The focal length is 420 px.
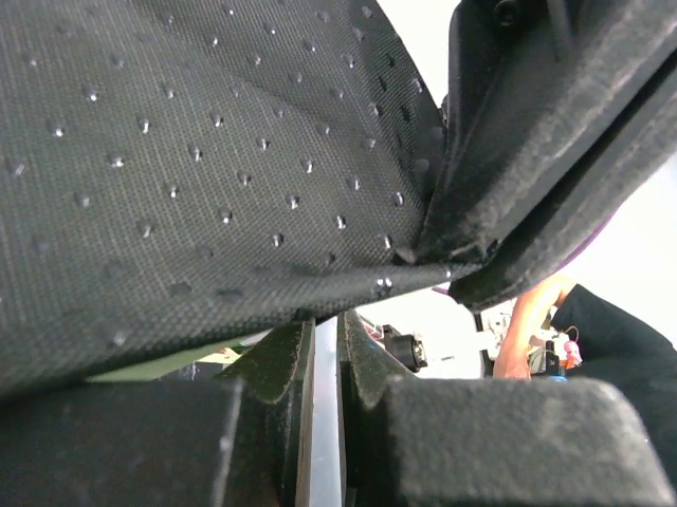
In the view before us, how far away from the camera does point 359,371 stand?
0.269ft

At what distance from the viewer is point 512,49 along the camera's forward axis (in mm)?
94

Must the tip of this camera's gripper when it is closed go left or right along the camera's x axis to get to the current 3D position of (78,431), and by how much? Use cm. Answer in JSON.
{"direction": "left", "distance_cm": 1.8}

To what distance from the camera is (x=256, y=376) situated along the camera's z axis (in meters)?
0.078

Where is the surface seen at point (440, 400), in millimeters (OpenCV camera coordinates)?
(9, 12, 34)

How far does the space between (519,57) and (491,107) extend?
0.014 metres

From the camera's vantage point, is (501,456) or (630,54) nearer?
(501,456)

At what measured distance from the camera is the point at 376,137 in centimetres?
12.0

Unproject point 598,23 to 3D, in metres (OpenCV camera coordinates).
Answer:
(0.041, -0.036, 0.063)

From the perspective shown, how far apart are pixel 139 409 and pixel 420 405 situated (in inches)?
0.95

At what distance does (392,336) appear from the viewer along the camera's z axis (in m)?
1.124

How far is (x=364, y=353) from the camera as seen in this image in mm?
93

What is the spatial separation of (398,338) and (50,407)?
1.135m

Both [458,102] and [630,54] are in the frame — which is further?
[458,102]

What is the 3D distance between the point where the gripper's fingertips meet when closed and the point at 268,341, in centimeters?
5.1

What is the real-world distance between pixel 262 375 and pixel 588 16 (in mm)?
83

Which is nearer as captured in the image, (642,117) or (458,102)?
(642,117)

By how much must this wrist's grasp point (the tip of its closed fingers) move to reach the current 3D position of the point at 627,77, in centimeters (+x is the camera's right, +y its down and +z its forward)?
(4.4, -4.4, -9.0)

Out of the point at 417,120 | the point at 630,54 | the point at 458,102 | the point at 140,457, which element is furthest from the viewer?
the point at 417,120

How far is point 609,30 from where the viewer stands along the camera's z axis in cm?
6.0

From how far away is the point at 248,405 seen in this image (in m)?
0.041

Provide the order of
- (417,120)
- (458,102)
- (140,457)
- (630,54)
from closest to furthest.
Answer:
(140,457), (630,54), (458,102), (417,120)

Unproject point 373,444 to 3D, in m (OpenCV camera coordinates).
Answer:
(0.005, 0.023, 0.050)

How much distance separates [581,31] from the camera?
2.62 inches

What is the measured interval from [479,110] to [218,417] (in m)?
0.080
